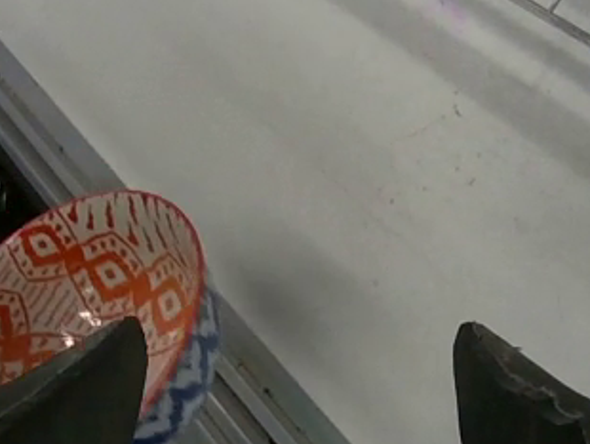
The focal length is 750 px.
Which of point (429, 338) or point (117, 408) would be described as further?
point (429, 338)

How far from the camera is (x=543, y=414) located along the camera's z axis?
0.304 feet

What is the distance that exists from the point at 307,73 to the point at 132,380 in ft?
0.905

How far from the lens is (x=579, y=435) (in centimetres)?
8.6

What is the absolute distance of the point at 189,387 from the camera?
222mm

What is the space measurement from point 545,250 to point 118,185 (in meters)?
0.286

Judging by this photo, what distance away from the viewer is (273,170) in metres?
0.400

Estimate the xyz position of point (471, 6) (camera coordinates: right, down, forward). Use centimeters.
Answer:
(7.9, -9.6, 33.2)

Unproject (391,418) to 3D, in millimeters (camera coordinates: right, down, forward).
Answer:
(44, 90, 339)

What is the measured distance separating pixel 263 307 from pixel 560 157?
0.568 feet

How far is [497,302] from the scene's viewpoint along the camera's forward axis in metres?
0.310

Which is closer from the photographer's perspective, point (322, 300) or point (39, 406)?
point (39, 406)

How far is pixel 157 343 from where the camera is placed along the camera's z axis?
0.917 ft

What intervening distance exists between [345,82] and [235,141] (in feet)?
0.259

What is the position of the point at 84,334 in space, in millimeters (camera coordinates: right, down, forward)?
(-82, 44, 294)

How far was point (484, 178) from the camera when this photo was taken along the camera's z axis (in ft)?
1.049

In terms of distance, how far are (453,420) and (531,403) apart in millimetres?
233

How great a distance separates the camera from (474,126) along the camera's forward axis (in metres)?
0.326

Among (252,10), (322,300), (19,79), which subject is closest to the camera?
(322,300)

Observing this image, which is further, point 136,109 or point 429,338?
point 136,109

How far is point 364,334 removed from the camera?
35.3cm

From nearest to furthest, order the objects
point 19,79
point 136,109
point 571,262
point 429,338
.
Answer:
1. point 571,262
2. point 429,338
3. point 136,109
4. point 19,79

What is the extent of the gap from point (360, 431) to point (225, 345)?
0.327ft
